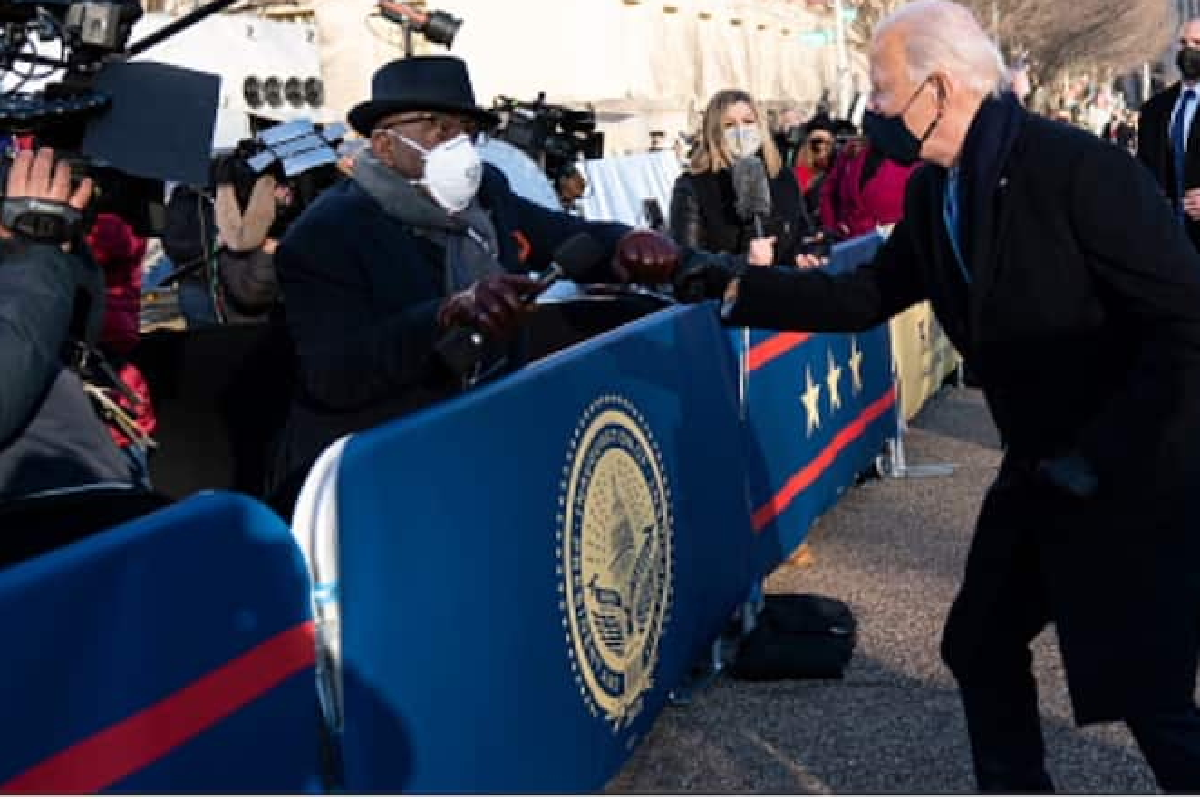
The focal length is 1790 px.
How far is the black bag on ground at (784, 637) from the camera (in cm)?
549.2
